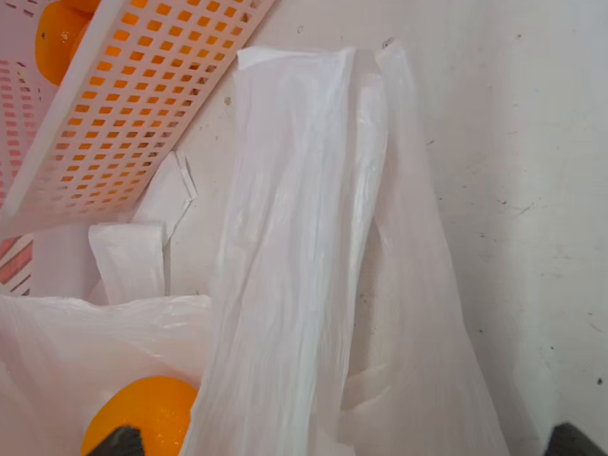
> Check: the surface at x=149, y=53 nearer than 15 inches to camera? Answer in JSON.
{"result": true}
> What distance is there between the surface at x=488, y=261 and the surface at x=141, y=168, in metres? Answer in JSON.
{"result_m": 0.262}
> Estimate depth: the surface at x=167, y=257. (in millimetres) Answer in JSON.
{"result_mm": 352}
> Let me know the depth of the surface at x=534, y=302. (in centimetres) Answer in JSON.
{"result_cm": 17.1}
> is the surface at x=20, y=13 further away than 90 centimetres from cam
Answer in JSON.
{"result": false}
